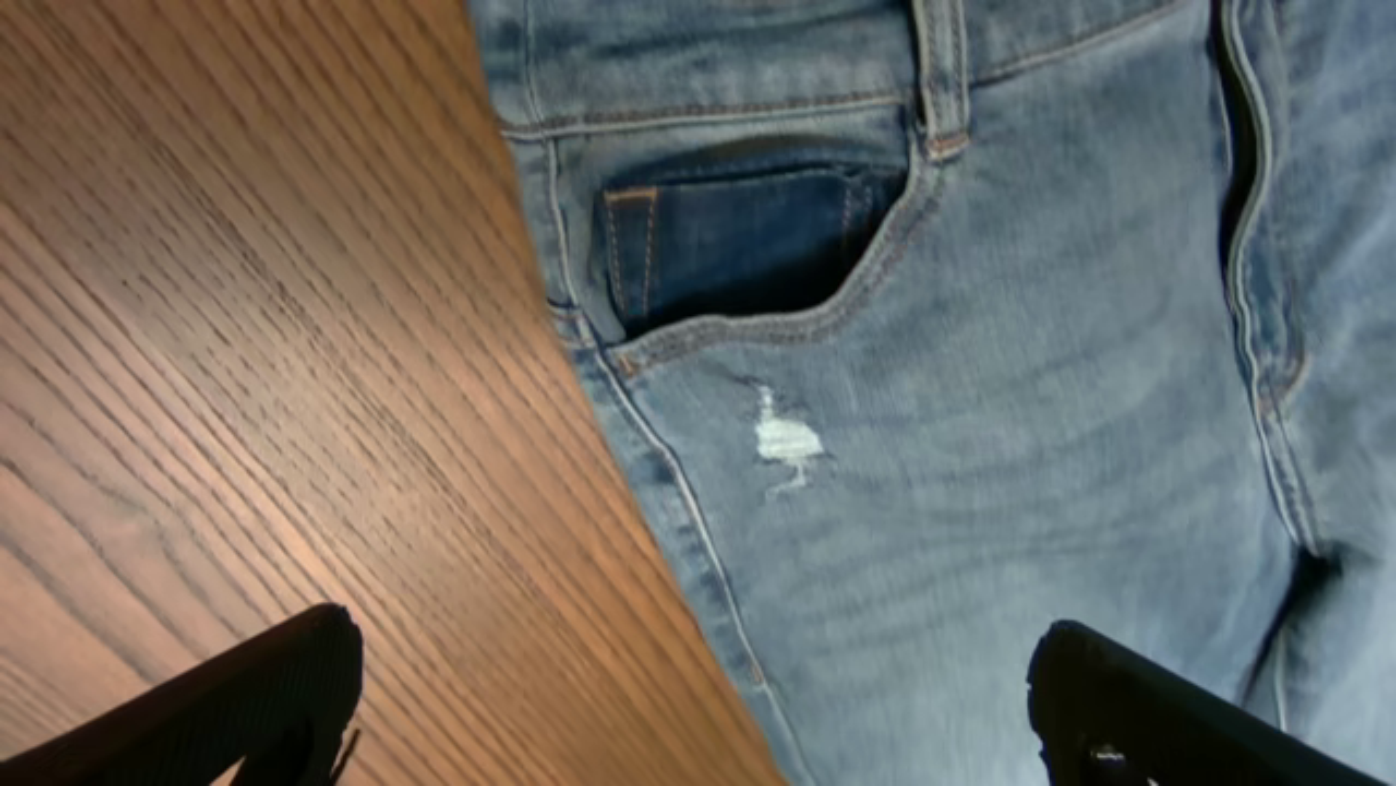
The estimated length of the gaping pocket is 0.083 m.
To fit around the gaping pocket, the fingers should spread 0.045 m.
